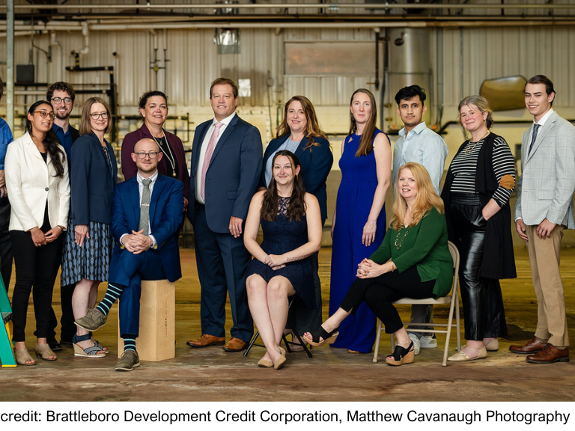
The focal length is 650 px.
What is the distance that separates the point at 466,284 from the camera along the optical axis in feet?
12.6

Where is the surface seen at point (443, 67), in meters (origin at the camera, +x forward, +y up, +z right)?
(12.56, 2.83, 2.99)

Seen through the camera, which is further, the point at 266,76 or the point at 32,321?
the point at 266,76

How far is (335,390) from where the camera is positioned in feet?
9.94

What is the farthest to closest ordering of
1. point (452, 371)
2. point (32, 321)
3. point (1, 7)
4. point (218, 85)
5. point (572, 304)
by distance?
point (1, 7)
point (572, 304)
point (32, 321)
point (218, 85)
point (452, 371)

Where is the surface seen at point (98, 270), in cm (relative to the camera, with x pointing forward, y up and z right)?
(376, -32, -111)

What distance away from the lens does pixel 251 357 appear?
12.4ft

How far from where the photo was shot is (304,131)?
4.12 m

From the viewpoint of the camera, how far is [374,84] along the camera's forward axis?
12469mm

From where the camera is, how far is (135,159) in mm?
3821

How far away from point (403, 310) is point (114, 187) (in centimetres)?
317

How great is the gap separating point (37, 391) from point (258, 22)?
10063mm

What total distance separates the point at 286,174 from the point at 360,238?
66cm

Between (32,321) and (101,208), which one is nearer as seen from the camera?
(101,208)

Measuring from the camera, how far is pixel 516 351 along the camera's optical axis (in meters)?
3.97

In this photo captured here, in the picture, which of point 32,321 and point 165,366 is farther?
point 32,321

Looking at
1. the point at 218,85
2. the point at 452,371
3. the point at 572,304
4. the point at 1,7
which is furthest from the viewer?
the point at 1,7

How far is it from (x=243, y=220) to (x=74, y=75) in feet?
31.4

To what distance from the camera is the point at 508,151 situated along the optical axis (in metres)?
3.79

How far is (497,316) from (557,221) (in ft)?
2.24

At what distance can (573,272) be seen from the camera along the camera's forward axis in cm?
897

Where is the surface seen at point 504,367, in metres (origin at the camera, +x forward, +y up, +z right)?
(3.58, -0.83, 1.18)

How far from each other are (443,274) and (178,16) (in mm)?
9696
